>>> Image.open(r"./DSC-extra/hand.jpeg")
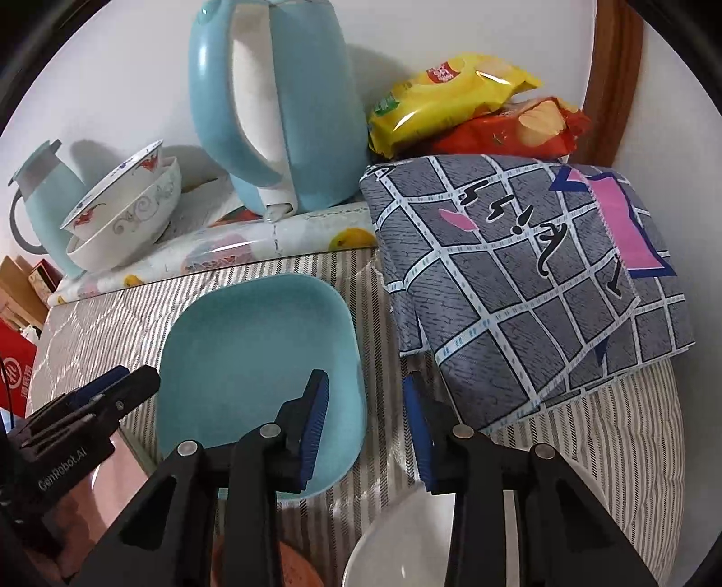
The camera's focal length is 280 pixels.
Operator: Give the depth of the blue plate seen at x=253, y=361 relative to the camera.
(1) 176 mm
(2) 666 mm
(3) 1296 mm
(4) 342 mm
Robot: 1
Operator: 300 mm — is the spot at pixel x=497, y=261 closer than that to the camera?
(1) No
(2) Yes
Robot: 2
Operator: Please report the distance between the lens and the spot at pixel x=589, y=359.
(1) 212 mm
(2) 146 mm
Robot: 2
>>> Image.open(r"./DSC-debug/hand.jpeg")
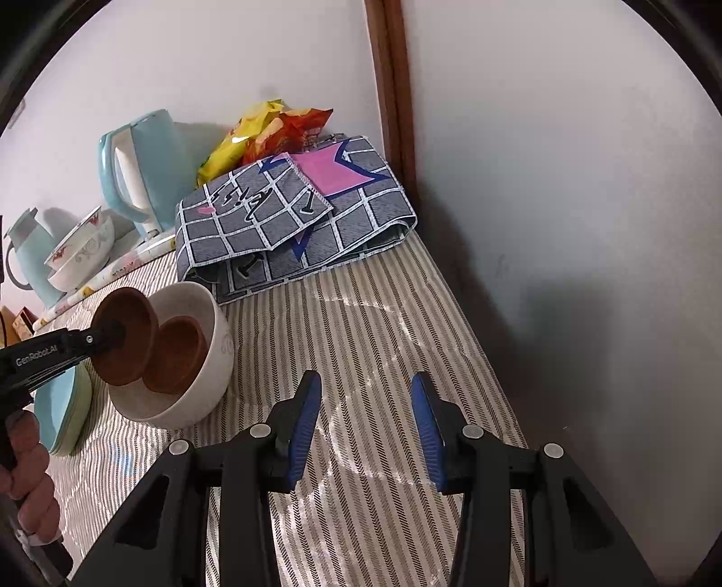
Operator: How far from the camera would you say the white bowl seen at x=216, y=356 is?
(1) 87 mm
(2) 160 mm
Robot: 2
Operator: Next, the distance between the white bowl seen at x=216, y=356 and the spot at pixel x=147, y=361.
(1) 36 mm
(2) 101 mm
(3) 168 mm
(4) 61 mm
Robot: 4
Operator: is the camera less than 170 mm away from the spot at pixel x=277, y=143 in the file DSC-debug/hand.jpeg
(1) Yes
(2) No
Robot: 2
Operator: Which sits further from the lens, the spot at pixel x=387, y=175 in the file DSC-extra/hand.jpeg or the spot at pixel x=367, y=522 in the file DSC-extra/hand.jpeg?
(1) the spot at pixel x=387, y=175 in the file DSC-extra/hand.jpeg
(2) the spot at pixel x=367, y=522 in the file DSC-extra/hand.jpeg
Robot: 1
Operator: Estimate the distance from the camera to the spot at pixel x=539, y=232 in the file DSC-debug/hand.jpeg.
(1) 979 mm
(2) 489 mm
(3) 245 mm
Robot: 3
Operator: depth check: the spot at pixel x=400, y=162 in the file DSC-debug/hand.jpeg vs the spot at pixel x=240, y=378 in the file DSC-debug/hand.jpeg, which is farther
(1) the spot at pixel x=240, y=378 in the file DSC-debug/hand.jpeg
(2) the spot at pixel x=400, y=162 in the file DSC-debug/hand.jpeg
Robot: 2
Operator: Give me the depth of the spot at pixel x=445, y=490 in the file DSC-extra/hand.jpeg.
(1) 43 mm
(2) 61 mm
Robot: 2
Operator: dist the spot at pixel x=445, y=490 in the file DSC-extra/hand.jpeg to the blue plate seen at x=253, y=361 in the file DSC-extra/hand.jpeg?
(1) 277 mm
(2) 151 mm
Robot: 2
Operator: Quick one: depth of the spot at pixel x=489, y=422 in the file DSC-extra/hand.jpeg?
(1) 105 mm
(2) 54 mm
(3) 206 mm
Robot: 1
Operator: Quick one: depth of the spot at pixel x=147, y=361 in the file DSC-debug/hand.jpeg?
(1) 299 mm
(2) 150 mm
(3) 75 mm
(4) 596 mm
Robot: 2
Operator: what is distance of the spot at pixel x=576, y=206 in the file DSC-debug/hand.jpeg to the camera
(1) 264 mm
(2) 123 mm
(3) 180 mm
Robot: 3
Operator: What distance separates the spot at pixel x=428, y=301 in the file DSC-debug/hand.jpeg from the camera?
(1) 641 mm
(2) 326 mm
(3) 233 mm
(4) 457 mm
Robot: 3
